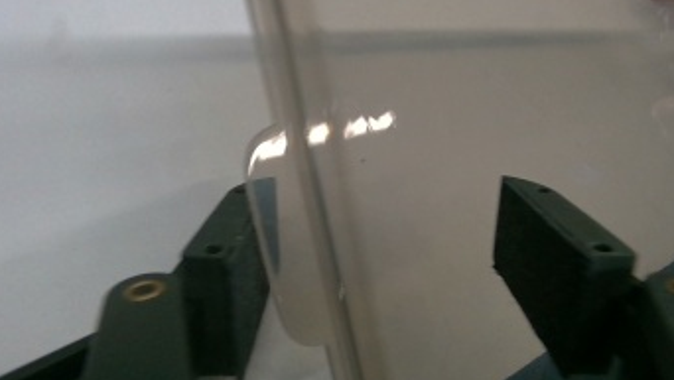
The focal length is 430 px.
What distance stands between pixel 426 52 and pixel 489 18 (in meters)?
0.057

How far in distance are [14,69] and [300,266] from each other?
8.9cm

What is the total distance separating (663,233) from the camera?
0.182 m

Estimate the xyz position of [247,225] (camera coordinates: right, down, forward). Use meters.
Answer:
(-0.016, 0.006, 0.077)

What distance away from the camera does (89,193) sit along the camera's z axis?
10.1 cm

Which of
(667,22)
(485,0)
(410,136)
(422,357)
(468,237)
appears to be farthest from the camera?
(667,22)

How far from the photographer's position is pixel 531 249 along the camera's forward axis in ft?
0.270

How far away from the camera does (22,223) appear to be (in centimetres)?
9.3

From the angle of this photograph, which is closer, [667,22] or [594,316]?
[594,316]

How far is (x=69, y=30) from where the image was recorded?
120mm

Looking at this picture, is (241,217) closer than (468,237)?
Yes

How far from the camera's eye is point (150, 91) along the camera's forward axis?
0.392 feet

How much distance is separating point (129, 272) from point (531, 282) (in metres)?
0.085

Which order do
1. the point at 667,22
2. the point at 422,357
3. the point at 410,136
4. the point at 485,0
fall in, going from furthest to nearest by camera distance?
the point at 667,22, the point at 485,0, the point at 410,136, the point at 422,357

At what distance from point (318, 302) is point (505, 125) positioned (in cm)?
12.3

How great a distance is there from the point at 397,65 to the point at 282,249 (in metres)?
0.101

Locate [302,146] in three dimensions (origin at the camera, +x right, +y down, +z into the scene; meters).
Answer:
(-0.009, -0.012, 0.116)

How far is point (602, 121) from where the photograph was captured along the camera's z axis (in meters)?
0.204

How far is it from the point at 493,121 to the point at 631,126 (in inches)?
3.68

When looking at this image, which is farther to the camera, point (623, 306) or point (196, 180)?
point (196, 180)

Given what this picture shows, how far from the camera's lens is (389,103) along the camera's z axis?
154mm

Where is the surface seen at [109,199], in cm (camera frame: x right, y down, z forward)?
(-5.4, 0.2, 10.2)

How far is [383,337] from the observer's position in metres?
0.095
